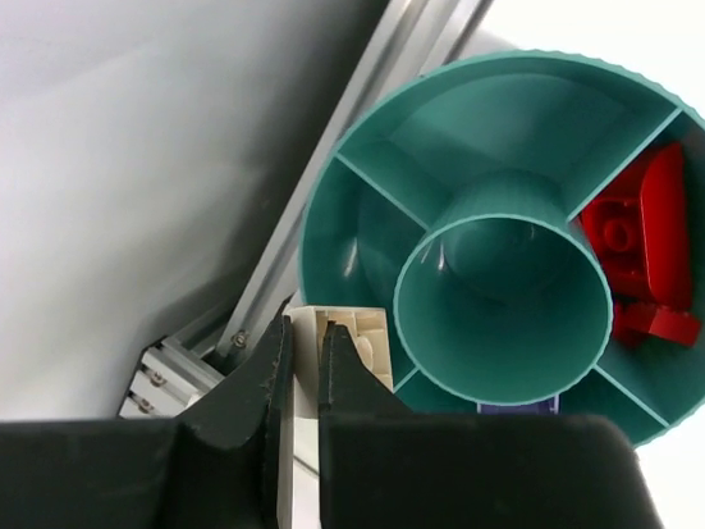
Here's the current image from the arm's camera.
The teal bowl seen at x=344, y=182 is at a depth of 20 centimetres.
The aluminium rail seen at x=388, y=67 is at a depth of 29 centimetres.
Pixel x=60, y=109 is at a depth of 18 centimetres.
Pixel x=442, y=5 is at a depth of 26 centimetres.
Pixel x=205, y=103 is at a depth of 26 centimetres.
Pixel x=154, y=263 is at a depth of 32 centimetres.
